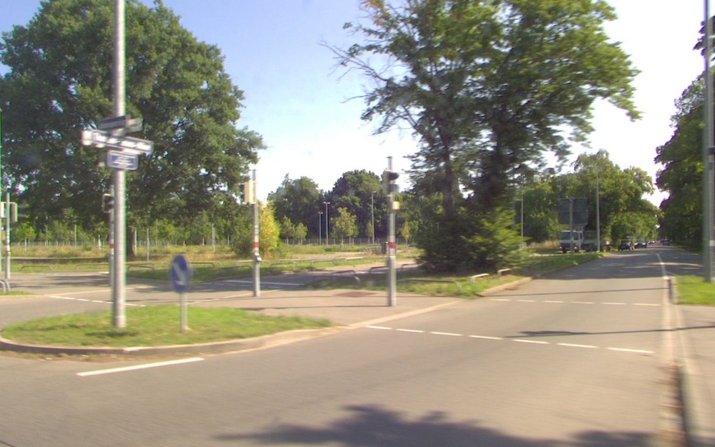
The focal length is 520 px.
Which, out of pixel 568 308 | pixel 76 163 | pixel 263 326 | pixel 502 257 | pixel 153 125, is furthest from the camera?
pixel 153 125

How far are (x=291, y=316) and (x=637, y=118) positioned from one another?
15.9 metres

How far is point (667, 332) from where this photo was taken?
8.71m

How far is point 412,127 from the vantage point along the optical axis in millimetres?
21371

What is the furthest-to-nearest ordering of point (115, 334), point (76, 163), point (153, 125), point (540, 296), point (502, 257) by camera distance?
point (153, 125) > point (76, 163) > point (502, 257) > point (540, 296) > point (115, 334)

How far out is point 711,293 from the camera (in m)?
13.0

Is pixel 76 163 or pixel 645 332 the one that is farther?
pixel 76 163

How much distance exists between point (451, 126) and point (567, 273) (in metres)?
9.12

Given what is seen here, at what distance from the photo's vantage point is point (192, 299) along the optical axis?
45.9ft

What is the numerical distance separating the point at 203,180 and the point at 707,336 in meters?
35.6

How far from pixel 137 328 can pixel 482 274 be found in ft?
48.1

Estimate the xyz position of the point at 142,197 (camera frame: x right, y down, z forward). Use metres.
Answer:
(-15.04, -1.74, 36.23)

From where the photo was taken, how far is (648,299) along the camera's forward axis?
13.3 metres

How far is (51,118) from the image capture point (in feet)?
110

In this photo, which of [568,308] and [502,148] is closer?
[568,308]

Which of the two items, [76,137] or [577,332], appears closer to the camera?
[577,332]

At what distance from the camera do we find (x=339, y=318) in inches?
411

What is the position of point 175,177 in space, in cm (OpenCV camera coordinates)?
(-1329, -323, 3787)

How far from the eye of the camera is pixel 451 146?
2321 centimetres

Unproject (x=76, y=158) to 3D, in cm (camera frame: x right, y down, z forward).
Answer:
(-1768, -395, 3259)

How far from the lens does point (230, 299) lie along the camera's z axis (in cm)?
1366

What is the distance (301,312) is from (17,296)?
9090 mm

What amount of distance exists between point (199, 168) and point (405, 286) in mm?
27983
